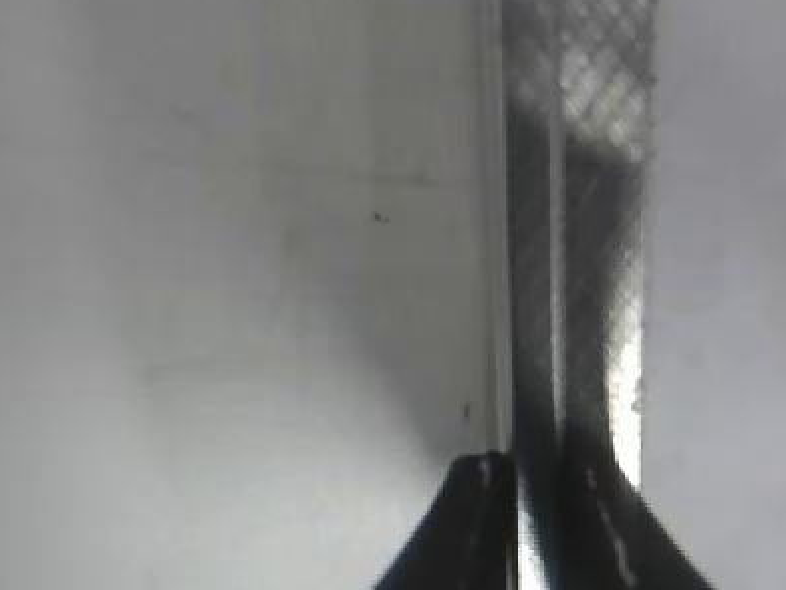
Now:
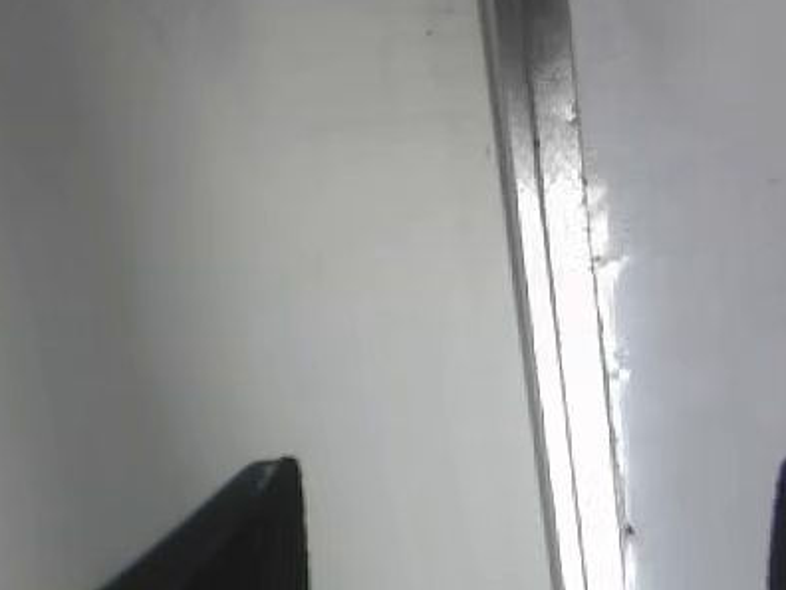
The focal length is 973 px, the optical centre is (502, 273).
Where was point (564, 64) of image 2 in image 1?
[645, 244]
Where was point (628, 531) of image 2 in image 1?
out of view
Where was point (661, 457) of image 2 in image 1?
out of view
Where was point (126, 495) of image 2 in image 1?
out of view
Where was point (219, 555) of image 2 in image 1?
on the gripper
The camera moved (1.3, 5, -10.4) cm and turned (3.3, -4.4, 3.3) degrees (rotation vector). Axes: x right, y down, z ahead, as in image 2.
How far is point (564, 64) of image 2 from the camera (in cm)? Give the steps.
Same point in image 1: (645, 244)
Lens distortion: small
Without the rotation = (645, 244) rotated by (-3.3, 4.4, -3.3) degrees = (722, 290)
Shift in y = 290 − 64 = 226 px
Pixels from centre = 290 − 273 = 17 px
Depth = (focal length × move down − pixels from centre × move ahead) / shift = (973 × 5 − 17 × (-10.4)) / 226 = (4865 − (-176.8)) / 226 = 5041.8 / 226 = 22.3 cm
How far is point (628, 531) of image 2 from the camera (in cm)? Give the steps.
Same point in image 1: out of view, so can't triangulate
Depth by eye ≈ 26.8 cm
